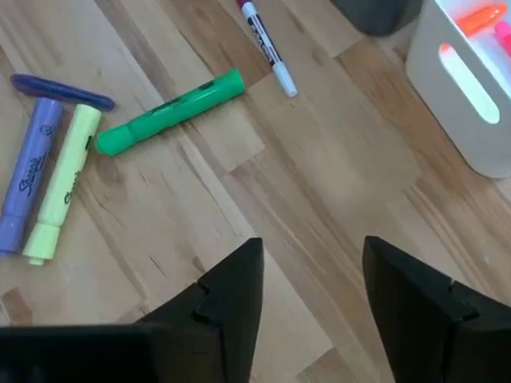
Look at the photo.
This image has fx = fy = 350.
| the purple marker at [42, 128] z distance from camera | 26 cm |
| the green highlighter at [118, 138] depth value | 26 cm |
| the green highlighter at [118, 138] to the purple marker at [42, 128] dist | 6 cm |
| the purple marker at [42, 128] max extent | 12 cm |
